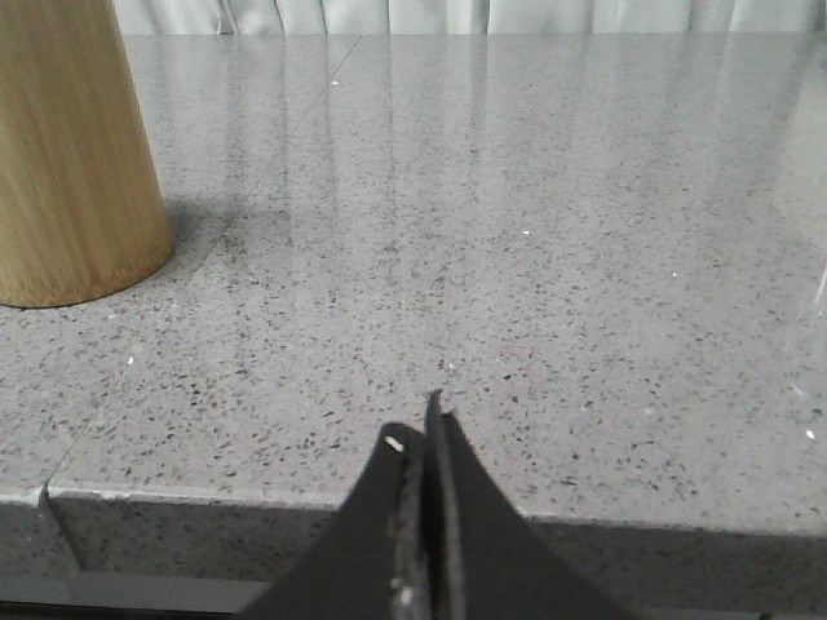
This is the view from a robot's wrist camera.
Give me the fingertip distance to the bamboo cylinder at (x=71, y=156). I need it in mm. Leave out the unit.
194

